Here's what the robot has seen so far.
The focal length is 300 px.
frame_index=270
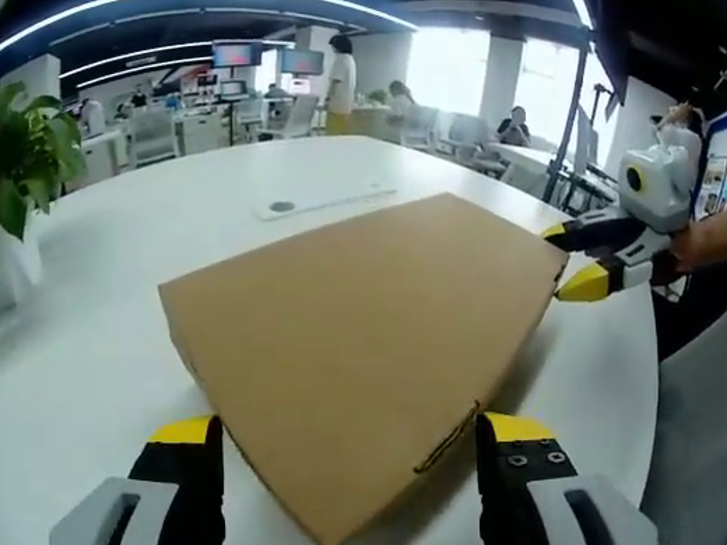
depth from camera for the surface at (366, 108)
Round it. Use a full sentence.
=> The range from the camera to the surface at (366, 108) is 347 cm.
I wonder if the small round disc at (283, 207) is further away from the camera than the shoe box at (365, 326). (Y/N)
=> Y.
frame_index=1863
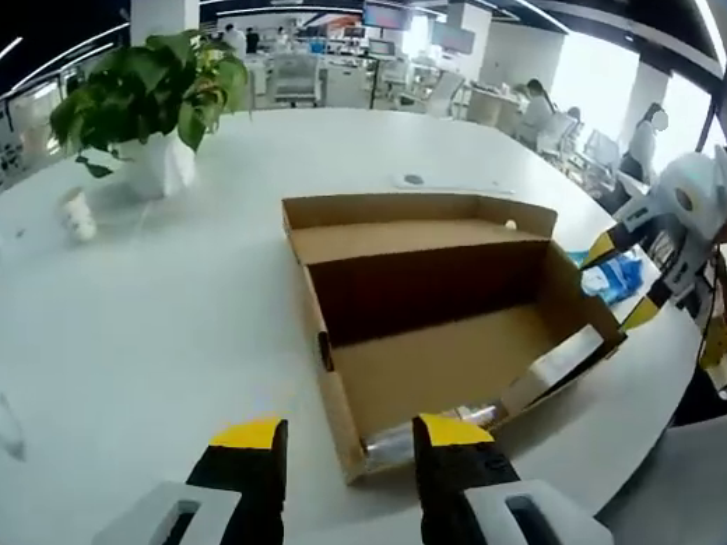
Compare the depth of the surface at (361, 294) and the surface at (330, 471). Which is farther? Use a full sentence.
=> Of the surface at (361, 294) and the surface at (330, 471), the one farther from the camera is the surface at (361, 294).
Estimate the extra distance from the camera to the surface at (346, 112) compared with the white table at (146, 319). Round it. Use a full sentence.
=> The extra depth of the surface at (346, 112) over the white table at (146, 319) is 64 cm.
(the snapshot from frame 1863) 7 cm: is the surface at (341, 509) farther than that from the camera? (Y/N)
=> Y.
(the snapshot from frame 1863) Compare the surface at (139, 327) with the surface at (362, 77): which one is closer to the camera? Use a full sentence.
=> From the camera's viewpoint, the closer of the surface at (139, 327) and the surface at (362, 77) is the surface at (139, 327).
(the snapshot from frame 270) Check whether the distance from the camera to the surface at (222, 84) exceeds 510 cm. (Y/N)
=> N.
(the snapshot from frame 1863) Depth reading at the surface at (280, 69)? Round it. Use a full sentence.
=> Relative to the camera, the surface at (280, 69) sits at a depth of 236 cm.
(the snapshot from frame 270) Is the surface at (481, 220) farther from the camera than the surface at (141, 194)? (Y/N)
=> N.
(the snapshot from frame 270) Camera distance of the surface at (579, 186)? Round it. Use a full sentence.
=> The surface at (579, 186) appears at a camera distance of 75 cm.
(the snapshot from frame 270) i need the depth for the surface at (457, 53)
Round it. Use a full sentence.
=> The distance between the lens and the surface at (457, 53) is 396 cm.
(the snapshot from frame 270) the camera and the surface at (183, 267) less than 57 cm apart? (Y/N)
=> Y.
